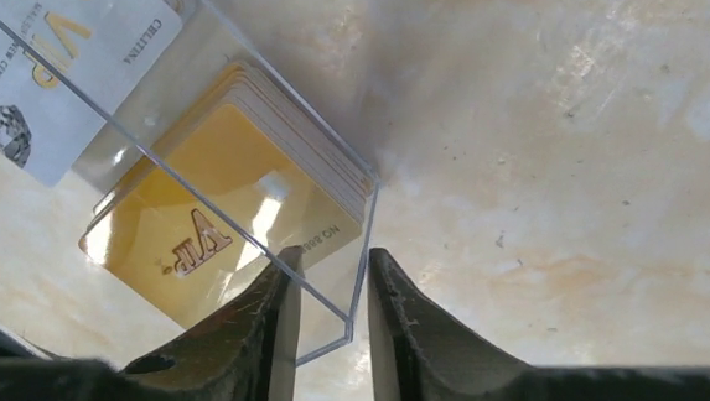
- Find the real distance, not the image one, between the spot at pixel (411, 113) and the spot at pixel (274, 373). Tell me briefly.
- Looks like 3.6 inches.
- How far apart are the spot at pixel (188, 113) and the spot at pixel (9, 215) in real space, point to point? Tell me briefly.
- Close to 4.4 inches.
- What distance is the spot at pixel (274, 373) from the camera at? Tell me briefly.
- The depth is 3.8 inches.
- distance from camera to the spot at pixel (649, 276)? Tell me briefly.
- Roughly 7.1 inches.
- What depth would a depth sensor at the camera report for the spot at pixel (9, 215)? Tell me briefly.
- About 8.6 inches from the camera.
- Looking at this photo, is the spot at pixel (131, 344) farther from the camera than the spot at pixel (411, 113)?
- yep
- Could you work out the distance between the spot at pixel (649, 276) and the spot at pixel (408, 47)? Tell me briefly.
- Around 4.4 inches.
